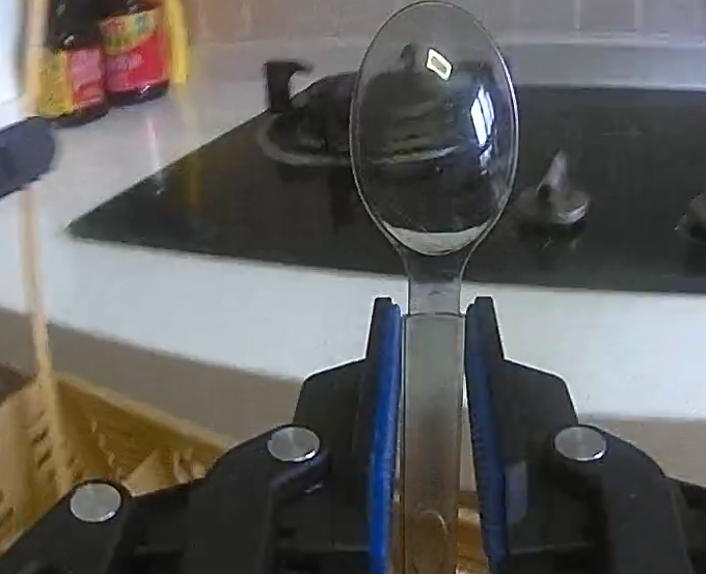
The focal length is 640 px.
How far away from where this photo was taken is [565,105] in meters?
0.57

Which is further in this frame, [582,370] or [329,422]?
[582,370]

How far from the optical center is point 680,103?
1.763ft

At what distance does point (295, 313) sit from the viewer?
1.008ft

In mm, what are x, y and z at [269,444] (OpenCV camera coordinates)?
(-12, 22, 86)

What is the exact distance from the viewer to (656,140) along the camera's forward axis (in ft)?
1.50

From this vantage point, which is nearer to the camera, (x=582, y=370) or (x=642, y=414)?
(x=642, y=414)

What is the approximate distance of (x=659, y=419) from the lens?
0.21 metres

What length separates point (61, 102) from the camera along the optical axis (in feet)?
2.22

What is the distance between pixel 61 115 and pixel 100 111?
0.05m

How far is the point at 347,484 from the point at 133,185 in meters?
0.45

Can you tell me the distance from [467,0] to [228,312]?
57.4 cm

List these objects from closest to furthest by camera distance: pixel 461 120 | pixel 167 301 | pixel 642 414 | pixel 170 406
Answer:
pixel 461 120
pixel 642 414
pixel 170 406
pixel 167 301

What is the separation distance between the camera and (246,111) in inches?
26.76

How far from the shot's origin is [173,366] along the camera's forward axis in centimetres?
28.9

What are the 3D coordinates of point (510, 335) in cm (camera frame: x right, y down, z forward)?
(6.7, 2.2, 27.1)

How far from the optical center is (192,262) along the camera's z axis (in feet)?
1.20

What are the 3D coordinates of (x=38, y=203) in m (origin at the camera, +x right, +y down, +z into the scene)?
(-0.261, -0.057, 0.480)

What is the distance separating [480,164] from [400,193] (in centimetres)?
1.6

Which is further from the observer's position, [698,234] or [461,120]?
[698,234]

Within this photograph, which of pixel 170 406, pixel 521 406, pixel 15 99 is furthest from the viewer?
pixel 15 99

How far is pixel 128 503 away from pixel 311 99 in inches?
19.94

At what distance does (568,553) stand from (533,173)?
0.38 meters
